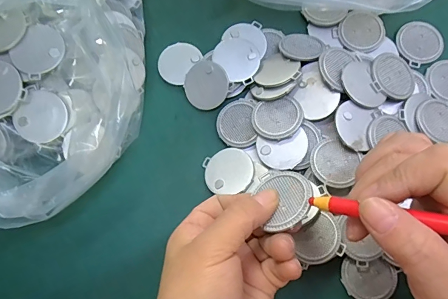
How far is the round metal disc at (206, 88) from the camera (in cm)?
32.3
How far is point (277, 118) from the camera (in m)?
0.30
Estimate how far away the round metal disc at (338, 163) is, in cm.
28.7
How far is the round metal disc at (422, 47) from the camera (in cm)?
33.5
